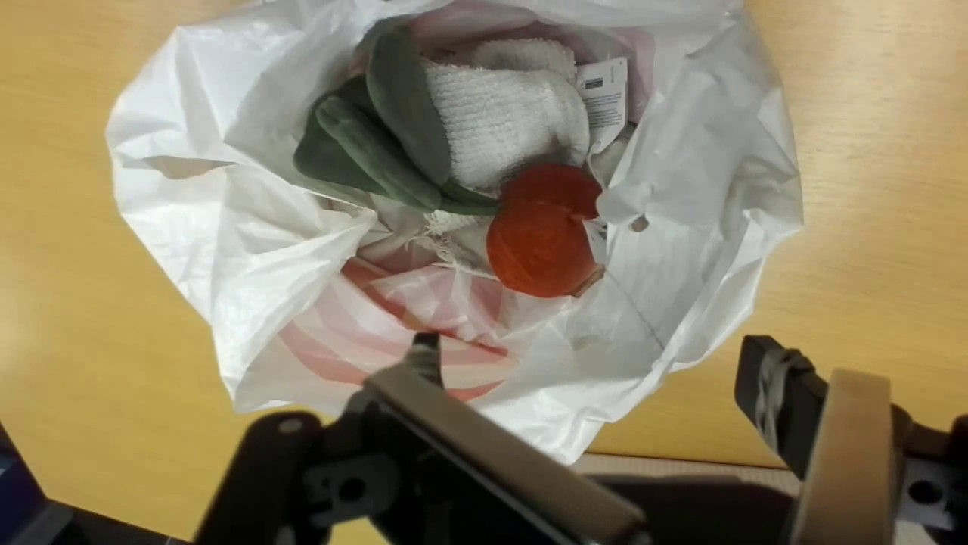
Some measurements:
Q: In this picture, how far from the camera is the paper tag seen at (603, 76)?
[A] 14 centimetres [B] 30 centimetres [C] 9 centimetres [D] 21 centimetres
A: B
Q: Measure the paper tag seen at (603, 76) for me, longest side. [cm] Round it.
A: 5 centimetres.
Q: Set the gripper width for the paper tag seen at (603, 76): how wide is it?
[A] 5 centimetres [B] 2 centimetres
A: B
